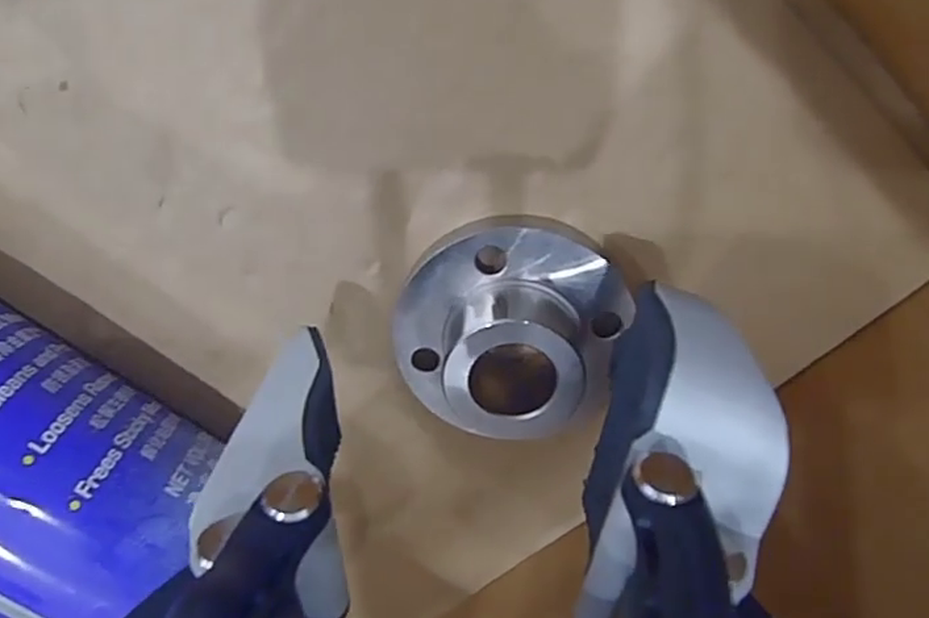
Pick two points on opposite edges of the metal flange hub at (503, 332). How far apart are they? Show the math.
Physical span ≈ 5.2 cm
Opposite edges: (462, 431), (552, 220)
Apparent span = √((552 - 462)² + (431 - 220)²) = 229 px
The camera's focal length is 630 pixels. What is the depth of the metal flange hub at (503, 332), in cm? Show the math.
Depth = focal length × physical span / apparent span = 630 × 5.2 / 229 = 14.3 cm
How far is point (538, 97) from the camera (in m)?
0.124
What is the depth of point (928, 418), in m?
0.117
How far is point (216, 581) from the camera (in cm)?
7.7
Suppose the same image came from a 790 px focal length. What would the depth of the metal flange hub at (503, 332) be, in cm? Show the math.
Depth = focal length × physical span / apparent span = 790 × 5.2 / 229 = 17.9 cm
